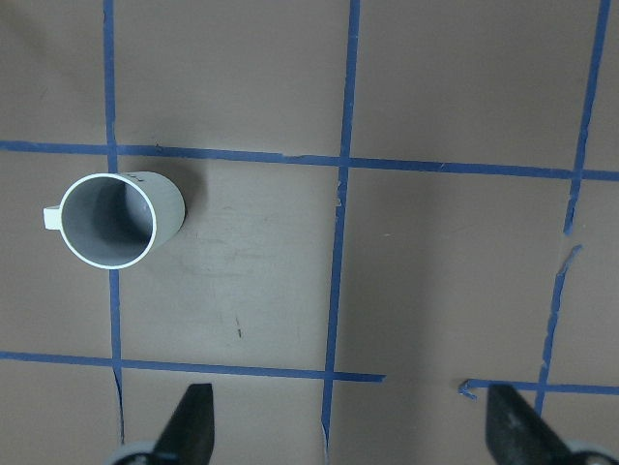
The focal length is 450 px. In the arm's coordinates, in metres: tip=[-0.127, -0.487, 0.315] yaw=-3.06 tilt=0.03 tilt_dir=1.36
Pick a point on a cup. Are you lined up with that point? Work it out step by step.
Cup: pixel (110, 217)
Where the gripper would land: (328, 246)
Offset right in the image ~ -0.223 m
Offset up in the image ~ 0.037 m
Image right, in the arm's axes = (cos(yaw), sin(yaw)) = (cos(-3.06), sin(-3.06)) = (-0.997, -0.082)
Image up, in the arm's axes = (-sin(yaw), cos(yaw)) = (0.082, -0.997)
Move = offset right * image right + offset up * image up = -0.223 * (-0.997, -0.082) + 0.037 * (0.082, -0.997) = (0.225, -0.019) m
Goal = tip + move = (-0.127, -0.487) + (0.225, -0.019) = (0.098, -0.506) m
Length of the move = sqrt(0.225**2 + (-0.019)**2) = 0.226 m
Lined up (within 0.02 m)? 0.226 >= 0.02, so no
